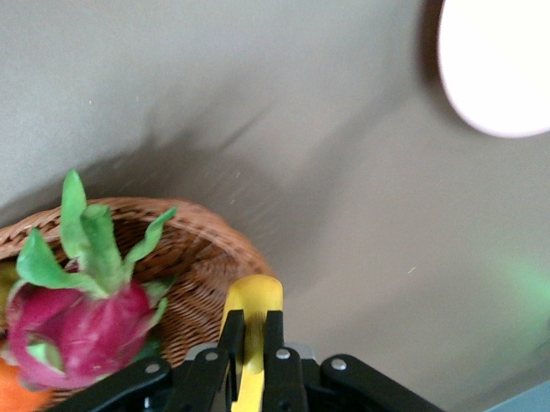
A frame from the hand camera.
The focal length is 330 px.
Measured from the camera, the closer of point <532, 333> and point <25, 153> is point <25, 153>.
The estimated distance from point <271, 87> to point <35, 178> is 218 millimeters.
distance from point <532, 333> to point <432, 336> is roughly 172 millimeters
